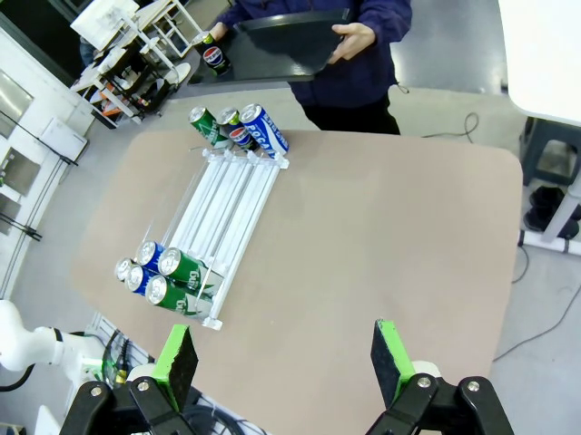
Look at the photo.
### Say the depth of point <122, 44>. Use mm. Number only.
2543

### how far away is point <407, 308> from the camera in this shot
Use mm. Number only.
478

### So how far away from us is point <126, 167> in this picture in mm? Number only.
1025

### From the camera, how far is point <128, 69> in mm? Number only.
2796

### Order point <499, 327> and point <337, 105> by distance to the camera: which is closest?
point <499, 327>

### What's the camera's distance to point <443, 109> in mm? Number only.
1638

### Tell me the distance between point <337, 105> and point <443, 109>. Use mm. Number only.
1034

